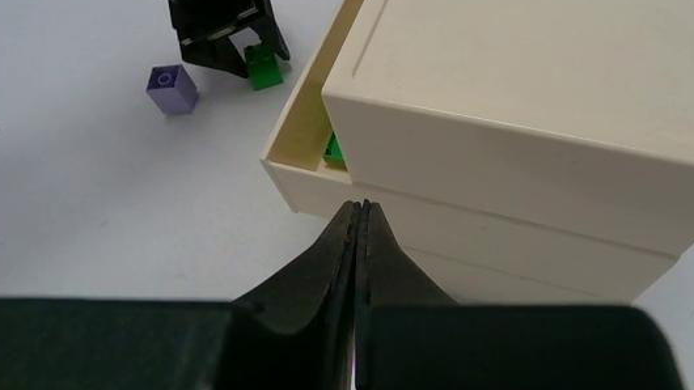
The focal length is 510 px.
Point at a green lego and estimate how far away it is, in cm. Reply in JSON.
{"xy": [262, 66], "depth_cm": 52.7}
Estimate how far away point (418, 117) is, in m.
0.21
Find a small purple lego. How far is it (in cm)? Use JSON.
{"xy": [172, 88], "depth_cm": 49.9}
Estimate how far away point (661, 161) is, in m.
0.19
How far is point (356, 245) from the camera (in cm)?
11.0
